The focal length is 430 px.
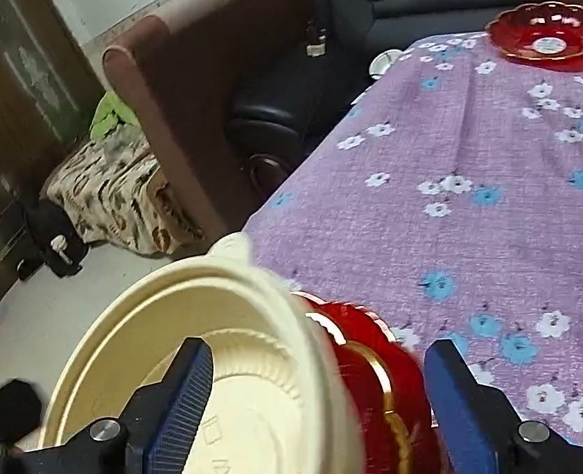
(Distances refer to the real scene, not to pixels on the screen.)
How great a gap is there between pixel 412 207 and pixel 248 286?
0.726 feet

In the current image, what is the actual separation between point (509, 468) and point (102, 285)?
84.64 inches

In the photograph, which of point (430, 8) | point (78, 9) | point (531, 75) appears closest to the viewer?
point (531, 75)

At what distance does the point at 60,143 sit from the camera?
9.013 ft

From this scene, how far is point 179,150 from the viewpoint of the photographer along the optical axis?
1.269 metres

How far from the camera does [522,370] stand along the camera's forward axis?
7.94 inches

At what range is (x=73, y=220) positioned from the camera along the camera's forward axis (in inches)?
86.57

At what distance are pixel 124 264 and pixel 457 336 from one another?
200.3 centimetres

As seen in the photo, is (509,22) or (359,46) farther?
(359,46)

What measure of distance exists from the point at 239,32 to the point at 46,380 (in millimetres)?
1667

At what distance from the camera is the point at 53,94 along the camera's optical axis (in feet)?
8.663

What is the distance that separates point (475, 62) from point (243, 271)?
0.469 meters

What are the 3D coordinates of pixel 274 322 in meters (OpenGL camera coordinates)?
(-0.005, -0.026, -0.126)

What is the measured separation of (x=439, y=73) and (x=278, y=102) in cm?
83.9

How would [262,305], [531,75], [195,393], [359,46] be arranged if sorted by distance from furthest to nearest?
[359,46] > [531,75] > [262,305] > [195,393]

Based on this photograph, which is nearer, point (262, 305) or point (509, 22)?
point (262, 305)

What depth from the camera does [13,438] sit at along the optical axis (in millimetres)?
107

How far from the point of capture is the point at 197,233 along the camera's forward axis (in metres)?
1.593

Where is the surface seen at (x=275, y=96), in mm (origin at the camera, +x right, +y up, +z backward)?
(-53, 438, -1285)

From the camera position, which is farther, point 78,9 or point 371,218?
point 78,9

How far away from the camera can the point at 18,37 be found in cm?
232.4

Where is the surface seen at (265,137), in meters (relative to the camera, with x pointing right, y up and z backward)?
(-0.082, 0.309, -1.307)

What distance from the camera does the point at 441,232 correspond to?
0.978ft
